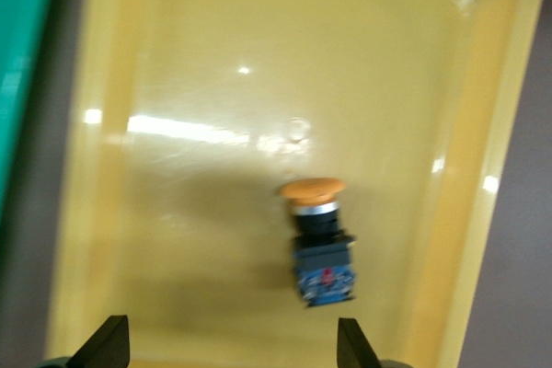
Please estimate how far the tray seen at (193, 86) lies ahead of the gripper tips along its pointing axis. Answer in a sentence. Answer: In the gripper's forward direction, the gap from the tips to the tray seen at (193, 86) measures 82 millimetres.
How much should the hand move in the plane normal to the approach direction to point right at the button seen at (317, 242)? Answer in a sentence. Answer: The sideways and vertical offset from the gripper's axis to the button seen at (317, 242) is 48 millimetres right and 24 millimetres up.
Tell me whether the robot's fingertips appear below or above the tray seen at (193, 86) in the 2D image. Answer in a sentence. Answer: The robot's fingertips appear below the tray seen at (193, 86) in the 2D image.
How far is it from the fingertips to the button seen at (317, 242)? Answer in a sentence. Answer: The distance from the fingertips to the button seen at (317, 242) is 85 millimetres.
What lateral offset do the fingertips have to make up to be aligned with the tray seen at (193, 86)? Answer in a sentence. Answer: Centering the tool tip on the tray seen at (193, 86) calls for a sideways translation of 31 millimetres left.
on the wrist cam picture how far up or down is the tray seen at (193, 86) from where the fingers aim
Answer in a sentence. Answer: In the end effector frame, the vertical misalignment between the approach axis and the tray seen at (193, 86) is 124 millimetres up.
